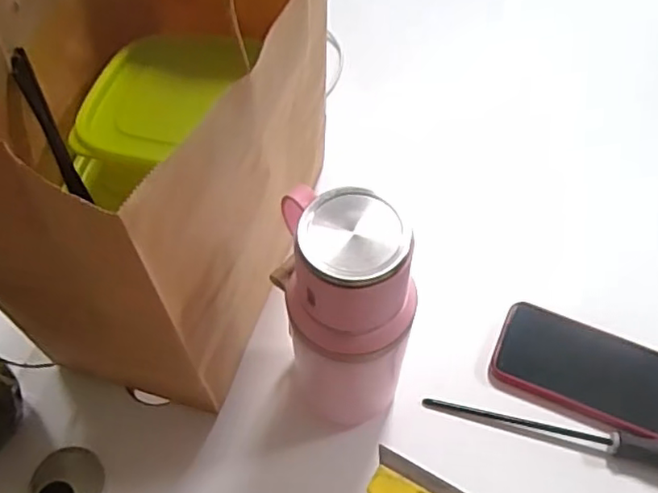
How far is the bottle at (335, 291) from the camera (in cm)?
41.7
